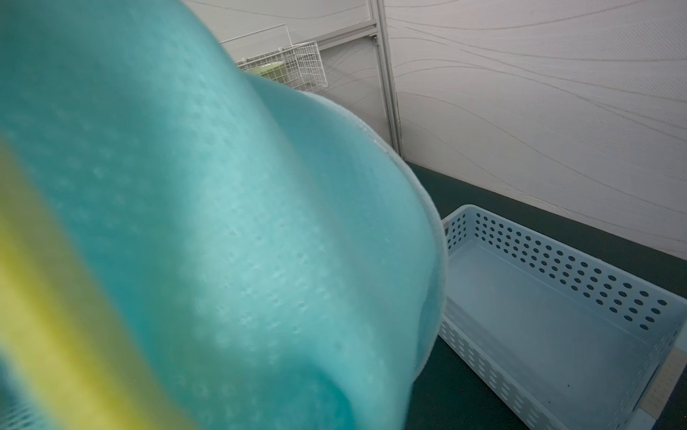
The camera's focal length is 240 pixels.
1. Could you check which is nearer to the camera, the perforated blue basket seen at (558, 290) or point (483, 360)?
Point (483, 360)
2. point (637, 386) further from lens than point (278, 56)
(Y/N)
N
3. Estimate depth: point (254, 33). Measure in cm.
Roughly 56.8 cm
4. please estimate depth for point (415, 61)
Measure in cm.
Roughly 70.9 cm
